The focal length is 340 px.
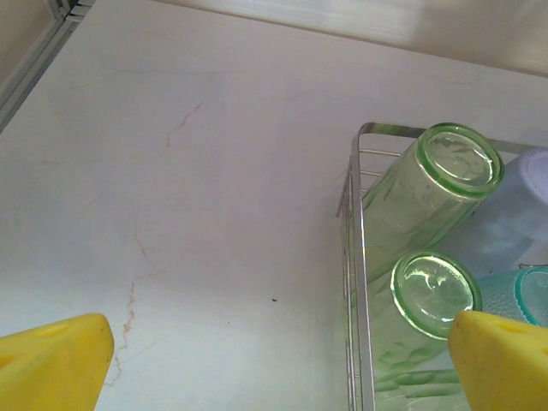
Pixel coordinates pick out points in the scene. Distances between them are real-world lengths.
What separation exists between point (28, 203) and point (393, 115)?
1.526 feet

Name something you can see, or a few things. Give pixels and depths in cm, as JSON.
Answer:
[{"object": "tabletop", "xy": [215, 171], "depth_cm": 39.0}]

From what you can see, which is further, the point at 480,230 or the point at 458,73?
the point at 458,73

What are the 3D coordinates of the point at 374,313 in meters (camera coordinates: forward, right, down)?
(0.240, 0.072, 0.078)

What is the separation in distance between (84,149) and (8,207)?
95 mm

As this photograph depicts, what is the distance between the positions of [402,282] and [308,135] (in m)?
0.260

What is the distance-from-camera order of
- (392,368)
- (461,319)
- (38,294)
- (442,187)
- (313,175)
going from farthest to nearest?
(313,175)
(38,294)
(392,368)
(442,187)
(461,319)

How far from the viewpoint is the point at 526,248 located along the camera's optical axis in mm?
262

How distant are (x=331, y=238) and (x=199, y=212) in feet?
0.478

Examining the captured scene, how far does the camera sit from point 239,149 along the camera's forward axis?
1.354ft

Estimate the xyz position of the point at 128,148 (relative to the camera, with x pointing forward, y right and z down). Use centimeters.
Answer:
(39.0, -17.0, -6.6)

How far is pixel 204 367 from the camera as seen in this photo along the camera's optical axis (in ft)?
0.934

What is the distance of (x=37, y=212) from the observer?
0.334 meters

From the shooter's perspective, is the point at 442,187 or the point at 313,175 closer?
the point at 442,187

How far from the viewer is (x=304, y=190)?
1.294ft

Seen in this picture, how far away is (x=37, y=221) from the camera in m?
0.329

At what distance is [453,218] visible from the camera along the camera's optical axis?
24.3cm

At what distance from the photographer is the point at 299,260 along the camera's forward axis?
0.348m
